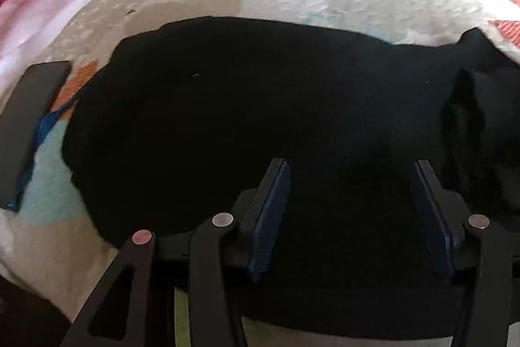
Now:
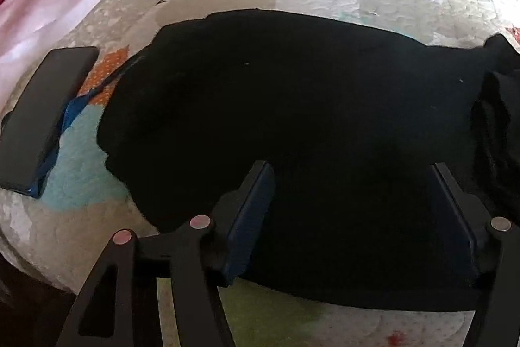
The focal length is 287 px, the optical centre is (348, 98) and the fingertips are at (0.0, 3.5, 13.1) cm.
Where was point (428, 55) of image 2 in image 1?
[398, 55]
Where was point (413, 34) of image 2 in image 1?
[383, 33]
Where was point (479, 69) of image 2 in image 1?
[454, 67]
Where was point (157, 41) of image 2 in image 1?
[119, 53]
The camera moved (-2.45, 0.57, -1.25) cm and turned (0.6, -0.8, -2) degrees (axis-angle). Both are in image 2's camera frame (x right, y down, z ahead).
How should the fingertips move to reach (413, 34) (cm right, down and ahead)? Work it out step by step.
Match in image 1: (383, 33)
Lens distortion: small
Without the rotation = (383, 33) rotated by (-0.6, 0.8, 2) degrees = (389, 37)
Disparity in x = 389 - 413 = -24 px
Pixels from centre = 389 - 348 = 41 px
Depth = (focal length * move right - pixels from centre * move ahead) / disparity = (287 * (-2.45) - 41 * (-1.25)) / (-24) = (-703.15 - (-51.25)) / (-24) = -651.9 / (-24) = 27.2 cm
Right of the camera ≈ 6.4 cm
Down from the camera ≈ -6.3 cm
From the fingertips = (right, down, depth) - fingertips = (6.4, -6.3, 27.2) - (0.0, 3.5, 13.1) = (6.4, -9.8, 14.1) cm
Between the fingers? no
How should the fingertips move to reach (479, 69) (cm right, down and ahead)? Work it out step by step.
Match in image 1: (454, 67)
Lens distortion: too large to triangulate
Depth ≈ 19.3 cm
Right of the camera ≈ 9.6 cm
Down from the camera ≈ -2.1 cm
From the fingertips = (right, down, depth) - fingertips = (9.6, -2.1, 19.3) - (0.0, 3.5, 13.1) = (9.6, -5.6, 6.2) cm
Between the fingers? no
